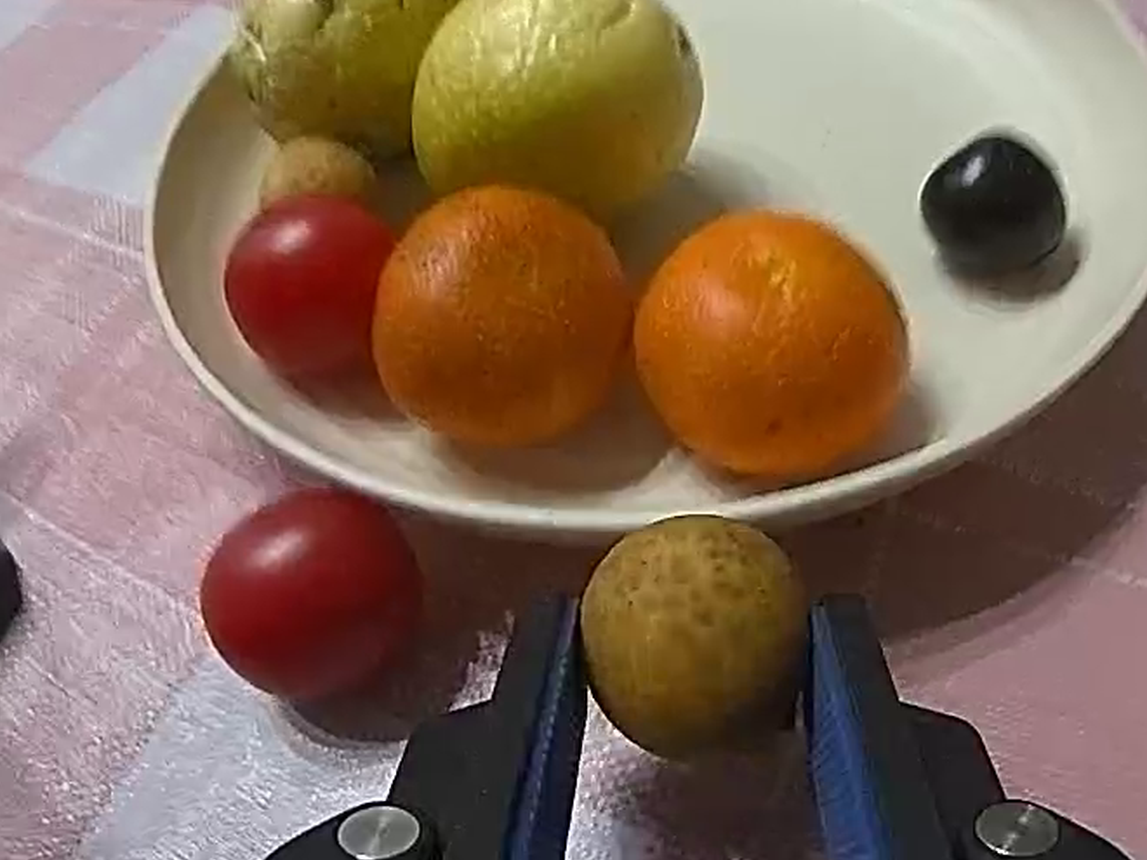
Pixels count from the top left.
Prompt: Width across the small tan fruit seen at x=692, y=608, please. Tell me briefly.
Response: 2.5 cm wide.

Prompt: What's the distance from my viewpoint to the small tan fruit seen at x=692, y=608? Tell me briefly.
Response: The small tan fruit seen at x=692, y=608 sits about 11.0 cm away.

Prompt: How far away from the viewer does the cream plate sit? Tell me briefly.
Response: Roughly 23.4 cm from the viewpoint.

Prompt: Say the depth of the red tomato seen at x=315, y=593. Tell me briefly.
Response: 13.4 cm from the camera.

